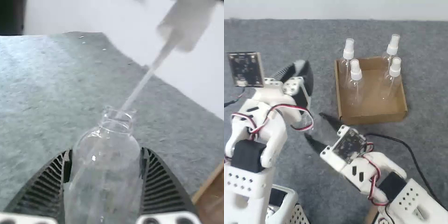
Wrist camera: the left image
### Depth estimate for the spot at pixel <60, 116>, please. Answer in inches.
13.2 in

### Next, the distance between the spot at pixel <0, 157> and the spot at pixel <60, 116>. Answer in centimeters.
10.3 cm

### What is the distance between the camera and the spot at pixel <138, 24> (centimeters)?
62.7 cm

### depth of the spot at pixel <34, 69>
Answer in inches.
17.0 in

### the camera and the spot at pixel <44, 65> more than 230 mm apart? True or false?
True

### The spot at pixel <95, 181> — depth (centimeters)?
12.6 cm

